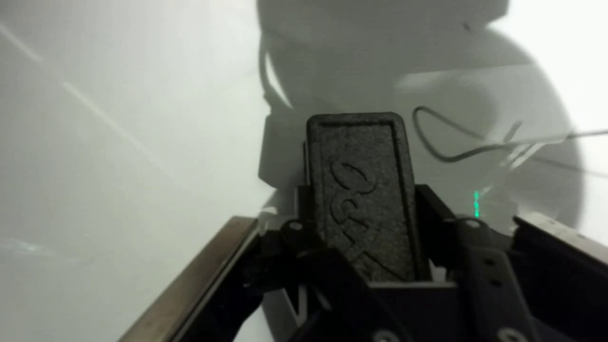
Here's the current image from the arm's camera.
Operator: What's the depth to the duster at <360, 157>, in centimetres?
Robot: 16.5 cm
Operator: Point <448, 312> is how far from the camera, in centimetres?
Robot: 8.6 cm
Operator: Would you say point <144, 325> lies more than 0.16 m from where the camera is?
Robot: no
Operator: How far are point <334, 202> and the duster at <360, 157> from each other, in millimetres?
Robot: 27 mm
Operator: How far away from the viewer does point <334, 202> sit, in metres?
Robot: 0.155 m
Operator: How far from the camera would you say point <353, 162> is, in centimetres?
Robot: 16.4 cm
